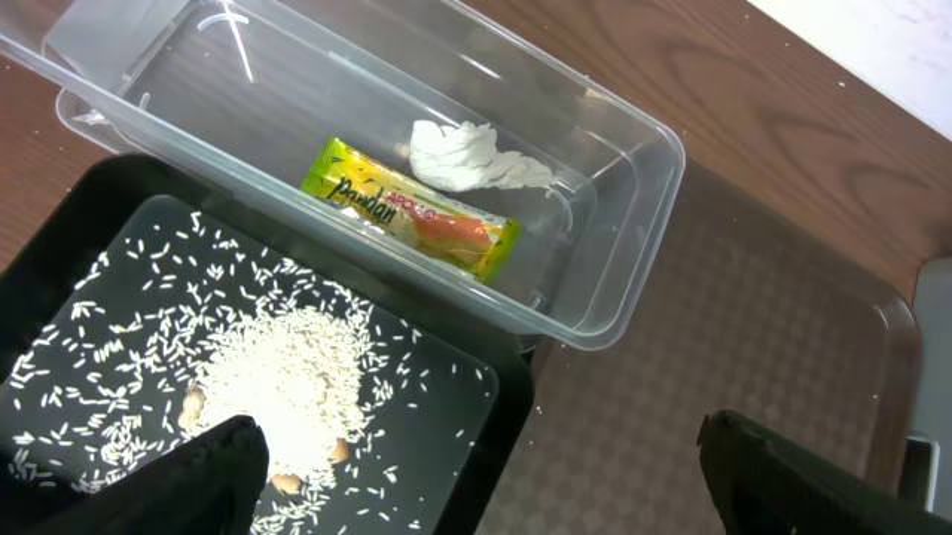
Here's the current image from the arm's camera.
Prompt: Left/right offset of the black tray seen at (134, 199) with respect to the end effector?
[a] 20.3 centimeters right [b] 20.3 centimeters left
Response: [b]

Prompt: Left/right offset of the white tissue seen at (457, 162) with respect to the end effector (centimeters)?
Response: 1.4 centimeters left

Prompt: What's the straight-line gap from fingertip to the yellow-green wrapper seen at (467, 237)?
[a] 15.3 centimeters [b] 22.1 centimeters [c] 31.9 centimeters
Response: [b]

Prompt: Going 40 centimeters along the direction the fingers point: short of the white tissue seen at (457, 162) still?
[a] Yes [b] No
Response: [b]

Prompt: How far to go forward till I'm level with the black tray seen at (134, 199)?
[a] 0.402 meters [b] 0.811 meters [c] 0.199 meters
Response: [c]

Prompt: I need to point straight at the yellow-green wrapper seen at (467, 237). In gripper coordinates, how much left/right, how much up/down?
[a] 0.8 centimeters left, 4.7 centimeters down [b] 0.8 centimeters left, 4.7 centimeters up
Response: [a]

